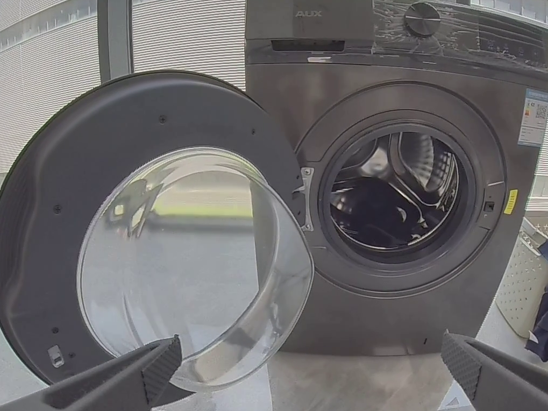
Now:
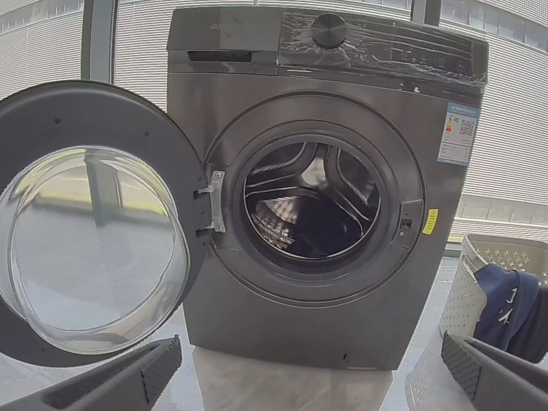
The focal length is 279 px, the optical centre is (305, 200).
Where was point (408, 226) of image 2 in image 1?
[491, 208]
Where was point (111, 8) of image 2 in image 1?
[125, 11]
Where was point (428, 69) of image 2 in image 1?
[510, 57]
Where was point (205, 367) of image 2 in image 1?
[286, 370]
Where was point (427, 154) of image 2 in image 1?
[509, 138]
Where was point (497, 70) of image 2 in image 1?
hidden
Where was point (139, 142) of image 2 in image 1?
[246, 141]
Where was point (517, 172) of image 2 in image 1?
[546, 147]
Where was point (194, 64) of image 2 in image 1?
[280, 54]
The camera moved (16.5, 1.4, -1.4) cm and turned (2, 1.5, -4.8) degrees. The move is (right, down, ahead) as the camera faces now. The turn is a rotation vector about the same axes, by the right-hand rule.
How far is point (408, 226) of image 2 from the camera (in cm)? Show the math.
In image 1: (491, 208)
Lens distortion: too large to triangulate
Depth ~ 54.0 cm
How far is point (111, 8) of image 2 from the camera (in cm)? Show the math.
In image 1: (125, 11)
Lens distortion: too large to triangulate
Depth ~ 100.9 cm
